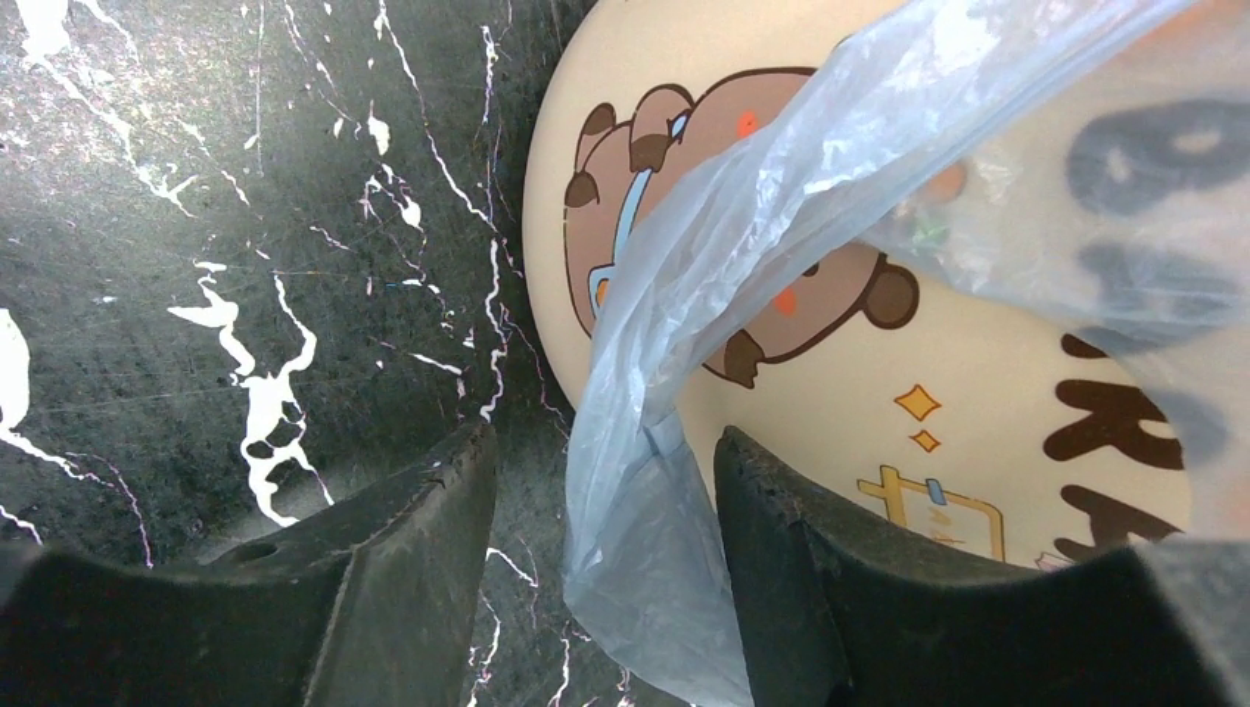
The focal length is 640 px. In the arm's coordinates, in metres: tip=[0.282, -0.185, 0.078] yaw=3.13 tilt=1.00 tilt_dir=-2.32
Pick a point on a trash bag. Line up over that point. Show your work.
Trash bag: pixel (926, 95)
Where the gripper would land: (603, 435)
Gap right in the image ≈ 0.002 m
Gap up in the image ≈ 0.067 m
Image right, in the arm's axes = (cos(yaw), sin(yaw)) = (cos(3.13), sin(3.13)) = (-1.000, 0.012)
Image up, in the arm's axes = (-sin(yaw), cos(yaw)) = (-0.012, -1.000)
Move = gap right * image right + gap up * image up = 0.002 * (-1.000, 0.012) + 0.067 * (-0.012, -1.000) = (-0.003, -0.067) m
Target = tip + move = (0.282, -0.185) + (-0.003, -0.067) = (0.279, -0.252) m
Distance to move = sqrt((-0.003)^2 + (-0.067)^2) = 0.067 m
Lined up before the move (within 0.02 m)? 0.067 >= 0.02, so no
